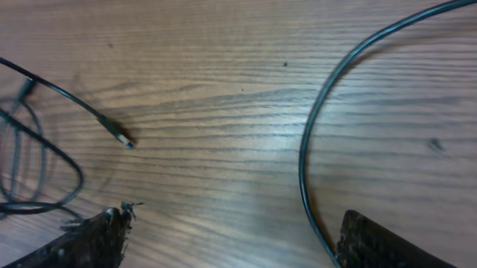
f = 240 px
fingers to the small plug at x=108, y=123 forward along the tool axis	0.15 m
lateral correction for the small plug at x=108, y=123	left
